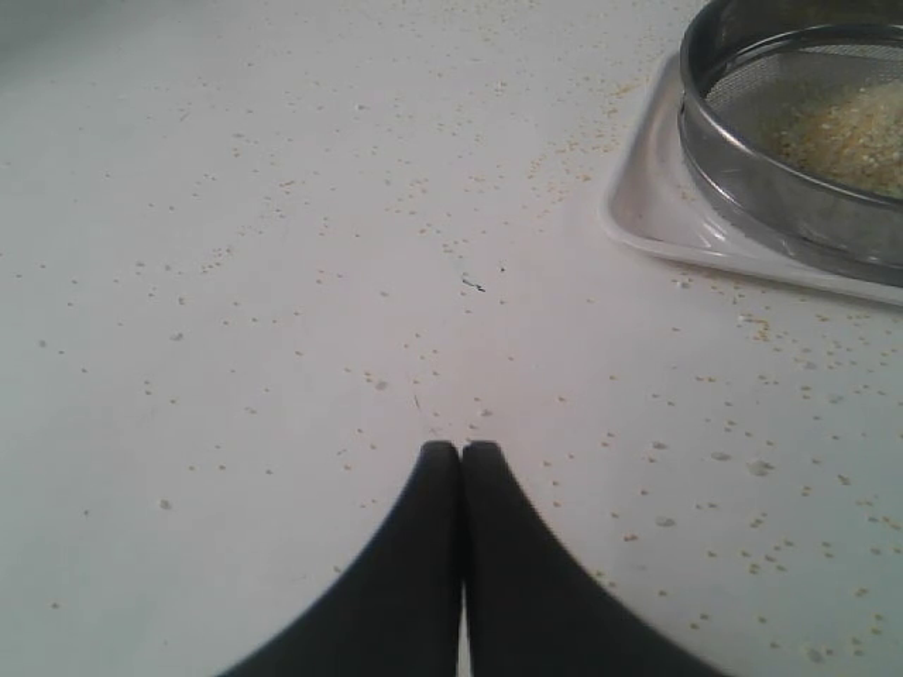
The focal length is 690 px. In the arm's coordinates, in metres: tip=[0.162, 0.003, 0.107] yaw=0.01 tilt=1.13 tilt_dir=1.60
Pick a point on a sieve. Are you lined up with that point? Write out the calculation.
Sieve: at (759, 59)
Spot straight below the gripper: below the picture
Offset right in the picture: about 0.172 m
Offset up in the picture: about 0.320 m
Picture right, in the arm's axes = (cos(yaw), sin(yaw)) = (cos(0.01), sin(0.01)) = (1.000, 0.010)
Picture up, in the arm's axes = (-sin(yaw), cos(yaw)) = (-0.010, 1.000)
Move = offset right * picture right + offset up * picture up = 0.172 * (1.000, 0.010) + 0.320 * (-0.010, 1.000) = (0.169, 0.322) m
New position = tip + move = (0.162, 0.003) + (0.169, 0.322) = (0.331, 0.325) m
Length of the move = sqrt(0.169^2 + 0.322^2) = 0.364 m
Lined up (within 0.02 m)? 0.364 >= 0.02, so no
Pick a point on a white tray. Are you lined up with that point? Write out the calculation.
White tray: at (656, 212)
Spot straight below the gripper: below the picture
Offset right in the picture: about 0.096 m
Offset up in the picture: about 0.213 m
Picture right, in the arm's axes = (cos(yaw), sin(yaw)) = (cos(0.01), sin(0.01)) = (1.000, 0.010)
Picture up, in the arm's axes = (-sin(yaw), cos(yaw)) = (-0.010, 1.000)
Move = offset right * picture right + offset up * picture up = 0.096 * (1.000, 0.010) + 0.213 * (-0.010, 1.000) = (0.094, 0.214) m
New position = tip + move = (0.162, 0.003) + (0.094, 0.214) = (0.256, 0.217) m
Length of the move = sqrt(0.094^2 + 0.214^2) = 0.234 m
Lined up (within 0.02 m)? 0.234 >= 0.02, so no
